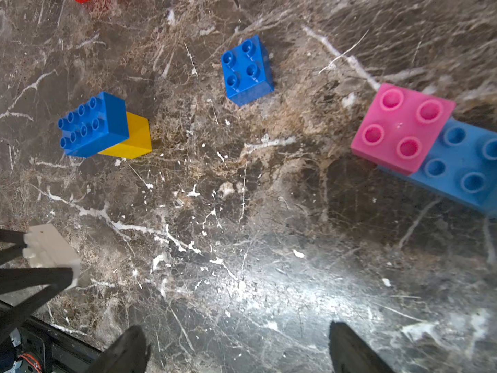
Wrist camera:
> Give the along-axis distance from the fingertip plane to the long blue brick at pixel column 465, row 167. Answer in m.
0.048 meters
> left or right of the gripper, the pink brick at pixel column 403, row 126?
right
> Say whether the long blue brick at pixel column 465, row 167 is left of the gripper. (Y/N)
N
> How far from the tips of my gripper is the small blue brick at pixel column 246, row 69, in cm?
15.4 centimeters
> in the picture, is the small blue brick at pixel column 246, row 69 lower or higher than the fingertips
higher
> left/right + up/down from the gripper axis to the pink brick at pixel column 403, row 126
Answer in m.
right 0.078 meters, then up 0.070 meters
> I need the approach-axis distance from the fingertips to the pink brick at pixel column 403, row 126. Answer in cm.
5.2 centimeters
